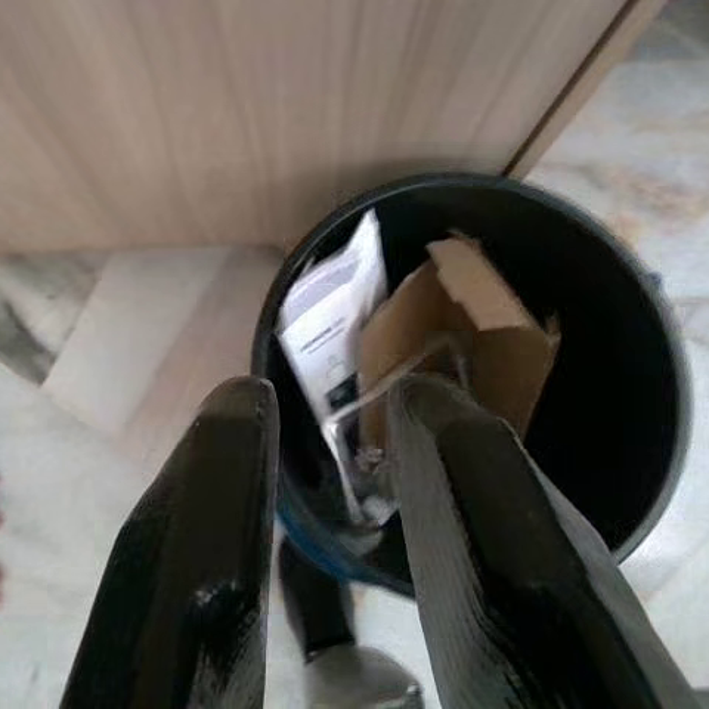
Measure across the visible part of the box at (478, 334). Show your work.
Real span ≈ 12.5 cm
Edge pixels: (384, 303), (552, 359)
Span in the image = √((552 - 384)² + (359 - 303)²) = 177 px
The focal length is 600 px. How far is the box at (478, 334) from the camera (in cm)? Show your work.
Distance = focal length · real span / span in the image = 600 · 12.5 / 177 = 42.4 cm
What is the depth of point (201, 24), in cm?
33.9
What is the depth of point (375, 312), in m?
0.46
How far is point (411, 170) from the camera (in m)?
0.51
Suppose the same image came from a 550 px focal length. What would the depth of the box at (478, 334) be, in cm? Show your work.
Distance = focal length · real span / span in the image = 550 · 12.5 / 177 = 38.8 cm
